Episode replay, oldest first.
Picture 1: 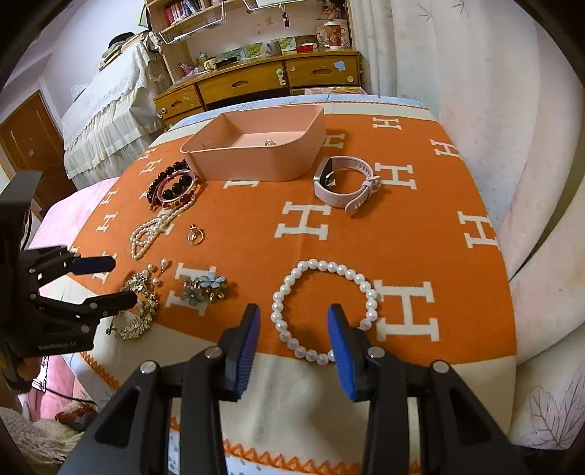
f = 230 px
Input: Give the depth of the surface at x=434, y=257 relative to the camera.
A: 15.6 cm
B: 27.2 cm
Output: A
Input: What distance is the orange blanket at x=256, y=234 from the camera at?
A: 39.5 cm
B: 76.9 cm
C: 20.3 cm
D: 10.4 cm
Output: C
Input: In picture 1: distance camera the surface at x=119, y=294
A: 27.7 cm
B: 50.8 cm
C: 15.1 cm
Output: C
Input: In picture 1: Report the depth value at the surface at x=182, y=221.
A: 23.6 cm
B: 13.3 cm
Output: A
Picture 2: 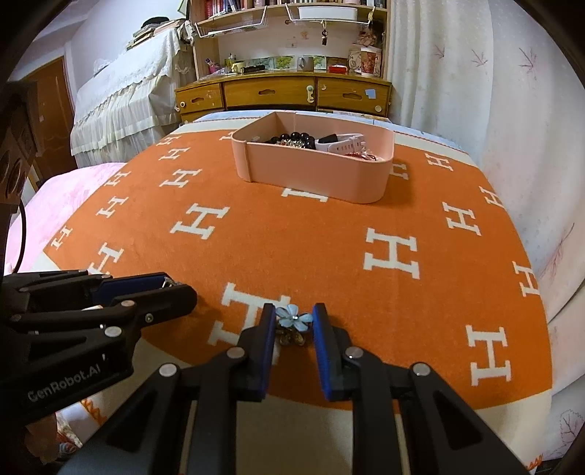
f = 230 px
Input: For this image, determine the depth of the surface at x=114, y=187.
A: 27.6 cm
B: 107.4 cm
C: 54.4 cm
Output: A
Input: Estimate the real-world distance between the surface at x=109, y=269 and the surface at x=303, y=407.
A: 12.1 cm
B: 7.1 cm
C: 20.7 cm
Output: C
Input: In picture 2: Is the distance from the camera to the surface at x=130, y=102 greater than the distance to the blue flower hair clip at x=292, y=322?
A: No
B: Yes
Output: B
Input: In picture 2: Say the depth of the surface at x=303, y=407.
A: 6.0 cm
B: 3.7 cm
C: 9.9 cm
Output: C
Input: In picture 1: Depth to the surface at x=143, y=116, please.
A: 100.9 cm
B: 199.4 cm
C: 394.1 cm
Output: A
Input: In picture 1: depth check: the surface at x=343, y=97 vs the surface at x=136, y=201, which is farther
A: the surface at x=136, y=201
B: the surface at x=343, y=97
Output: B
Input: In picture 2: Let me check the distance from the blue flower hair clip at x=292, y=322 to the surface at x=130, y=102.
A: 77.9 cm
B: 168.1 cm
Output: B
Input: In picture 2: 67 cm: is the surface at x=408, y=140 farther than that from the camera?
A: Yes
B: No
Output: B
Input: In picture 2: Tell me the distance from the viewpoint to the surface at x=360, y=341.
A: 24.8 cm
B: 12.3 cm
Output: B
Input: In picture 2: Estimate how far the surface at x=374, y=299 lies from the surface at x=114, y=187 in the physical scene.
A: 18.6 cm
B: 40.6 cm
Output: B
